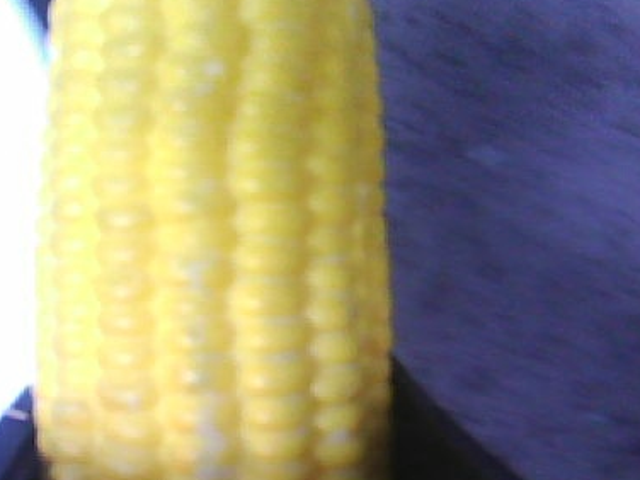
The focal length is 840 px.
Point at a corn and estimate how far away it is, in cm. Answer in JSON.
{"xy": [215, 390], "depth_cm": 7.9}
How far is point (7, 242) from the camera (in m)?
0.208
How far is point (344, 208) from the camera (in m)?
0.087
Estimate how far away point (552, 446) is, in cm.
18.8
